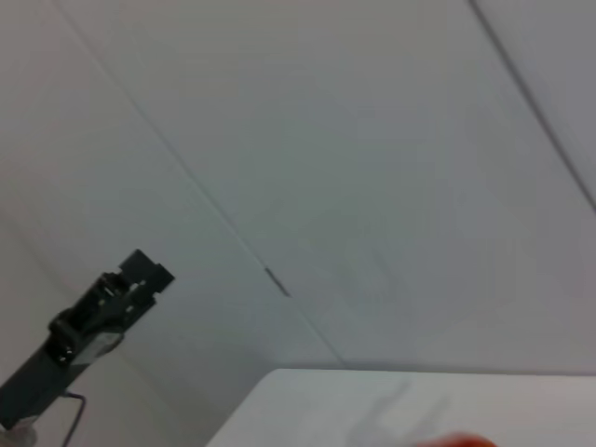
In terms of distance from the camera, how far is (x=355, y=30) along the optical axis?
1.221 ft

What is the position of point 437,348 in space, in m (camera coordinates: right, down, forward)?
(0.123, 0.115, 0.523)

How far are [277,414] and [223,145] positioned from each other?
0.341 m

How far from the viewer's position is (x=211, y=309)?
73.2 centimetres

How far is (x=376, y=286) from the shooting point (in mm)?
519

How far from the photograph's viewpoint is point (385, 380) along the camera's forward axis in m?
0.594

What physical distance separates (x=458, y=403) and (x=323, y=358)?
19.1 centimetres

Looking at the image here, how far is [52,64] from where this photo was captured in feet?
1.962

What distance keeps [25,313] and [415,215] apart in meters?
0.743

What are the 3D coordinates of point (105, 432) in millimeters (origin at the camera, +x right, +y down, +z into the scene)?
(-348, 364, 997)

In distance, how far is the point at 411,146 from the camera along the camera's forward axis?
1.316 feet

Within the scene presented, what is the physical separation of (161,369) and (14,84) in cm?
50.8

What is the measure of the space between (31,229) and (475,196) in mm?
760

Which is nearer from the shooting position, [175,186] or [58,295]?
[175,186]

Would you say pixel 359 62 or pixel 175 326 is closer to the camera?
pixel 359 62

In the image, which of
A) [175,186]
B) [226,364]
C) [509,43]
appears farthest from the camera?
[226,364]

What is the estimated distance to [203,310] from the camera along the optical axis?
745mm

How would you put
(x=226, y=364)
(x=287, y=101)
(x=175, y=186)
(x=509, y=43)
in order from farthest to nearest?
1. (x=226, y=364)
2. (x=175, y=186)
3. (x=287, y=101)
4. (x=509, y=43)

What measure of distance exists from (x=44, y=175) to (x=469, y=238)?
0.590 meters

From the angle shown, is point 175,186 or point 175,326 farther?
point 175,326

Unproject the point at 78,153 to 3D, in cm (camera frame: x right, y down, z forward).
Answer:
(-26.9, -8.6, 67.8)

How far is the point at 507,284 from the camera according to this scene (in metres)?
0.423

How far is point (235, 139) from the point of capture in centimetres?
50.7
